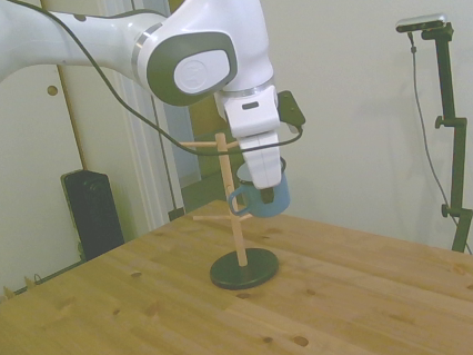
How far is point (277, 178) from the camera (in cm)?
57.8
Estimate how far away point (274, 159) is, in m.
0.565
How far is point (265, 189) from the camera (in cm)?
69.4
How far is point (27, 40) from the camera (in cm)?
47.2
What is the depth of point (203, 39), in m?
0.496
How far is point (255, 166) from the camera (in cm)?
56.4
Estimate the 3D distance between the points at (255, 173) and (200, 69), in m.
0.151
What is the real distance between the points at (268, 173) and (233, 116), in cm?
8.6
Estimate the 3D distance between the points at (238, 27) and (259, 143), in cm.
14.3
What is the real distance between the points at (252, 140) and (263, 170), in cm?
4.2
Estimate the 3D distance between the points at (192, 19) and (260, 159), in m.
0.188
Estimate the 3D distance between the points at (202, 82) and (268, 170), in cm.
14.2
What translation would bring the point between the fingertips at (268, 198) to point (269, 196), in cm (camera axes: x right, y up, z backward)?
0.2, 0.5, 1.3
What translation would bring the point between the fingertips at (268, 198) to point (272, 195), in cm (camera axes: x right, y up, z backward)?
0.8, 0.7, 1.3
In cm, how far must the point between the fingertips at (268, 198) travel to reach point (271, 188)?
3.1
